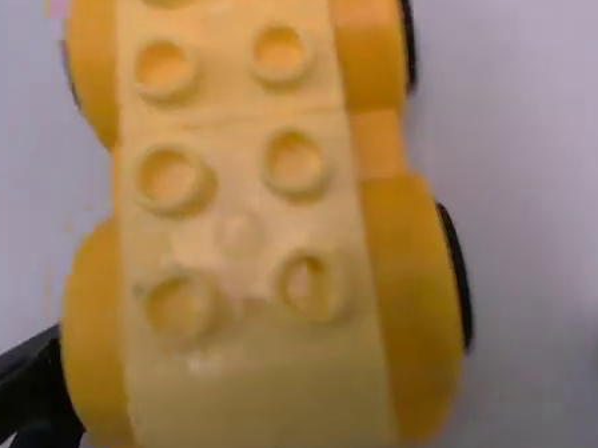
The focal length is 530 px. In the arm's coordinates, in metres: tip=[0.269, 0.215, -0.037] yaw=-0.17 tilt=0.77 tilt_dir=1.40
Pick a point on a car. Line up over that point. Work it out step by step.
Car: at (235, 187)
Going straight down, the gripper lands at: (355, 344)
Offset right in the image ≈ -0.015 m
Offset up in the image ≈ 0.020 m
Image right, in the arm's axes = (cos(yaw), sin(yaw)) = (cos(-0.17), sin(-0.17)) = (0.986, -0.169)
Image up, in the arm's axes = (-sin(yaw), cos(yaw)) = (0.169, 0.986)
Move = offset right × image right + offset up × image up = -0.015 × (0.986, -0.169) + 0.020 × (0.169, 0.986) = (-0.011, 0.022) m
New position = tip + move = (0.269, 0.215) + (-0.011, 0.022) = (0.258, 0.237) m
Distance to move = √((-0.011)² + 0.022²) = 0.025 m
Lined up before the move (within 0.02 m)? 0.025 ≥ 0.02, so no
